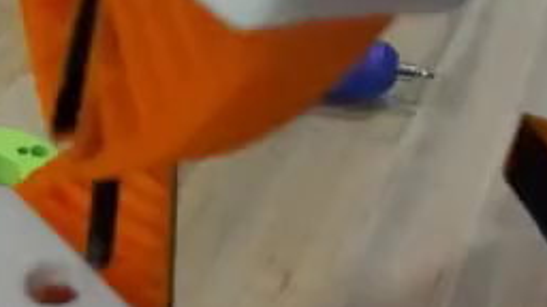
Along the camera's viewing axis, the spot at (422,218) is 43.6 centimetres out.
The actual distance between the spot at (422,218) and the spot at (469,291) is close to 4.9 centimetres.
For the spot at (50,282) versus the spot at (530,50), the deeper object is the spot at (530,50).
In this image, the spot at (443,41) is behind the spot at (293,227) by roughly 17.8 centimetres.
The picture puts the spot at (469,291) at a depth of 40.1 centimetres.
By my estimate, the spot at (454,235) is 42.9 centimetres from the camera.
